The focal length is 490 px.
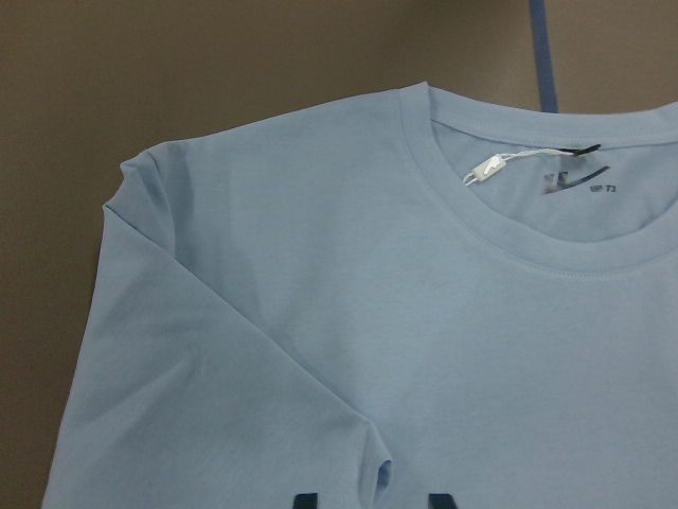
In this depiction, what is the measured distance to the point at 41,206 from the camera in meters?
0.243

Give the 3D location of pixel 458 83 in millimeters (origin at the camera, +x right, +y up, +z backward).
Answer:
(69, 102, -289)

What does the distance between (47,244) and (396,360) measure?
0.176m

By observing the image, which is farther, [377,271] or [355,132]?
[355,132]

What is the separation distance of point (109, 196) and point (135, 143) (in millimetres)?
33

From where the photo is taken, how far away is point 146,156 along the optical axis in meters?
0.255

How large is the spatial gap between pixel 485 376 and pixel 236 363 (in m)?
0.114

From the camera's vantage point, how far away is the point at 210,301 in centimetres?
23.1

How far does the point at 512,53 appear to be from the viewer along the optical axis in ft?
0.982

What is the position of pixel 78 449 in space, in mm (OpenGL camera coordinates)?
(-109, -80, -205)

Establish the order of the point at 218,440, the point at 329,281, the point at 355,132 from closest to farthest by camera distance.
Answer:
the point at 218,440 < the point at 329,281 < the point at 355,132

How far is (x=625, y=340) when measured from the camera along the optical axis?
9.44 inches

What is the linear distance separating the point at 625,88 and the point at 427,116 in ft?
0.414

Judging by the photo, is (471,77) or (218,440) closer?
(218,440)

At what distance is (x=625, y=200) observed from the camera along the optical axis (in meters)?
0.268

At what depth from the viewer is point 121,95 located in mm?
269

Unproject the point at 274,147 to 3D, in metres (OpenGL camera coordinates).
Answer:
(-0.035, 0.059, -0.264)

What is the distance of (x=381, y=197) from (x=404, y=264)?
0.038 m

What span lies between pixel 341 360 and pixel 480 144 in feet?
0.468

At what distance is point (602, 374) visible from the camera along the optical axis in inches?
9.17

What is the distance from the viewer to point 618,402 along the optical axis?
229 mm

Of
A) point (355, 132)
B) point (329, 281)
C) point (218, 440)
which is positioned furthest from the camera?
point (355, 132)

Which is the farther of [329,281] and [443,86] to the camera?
[443,86]
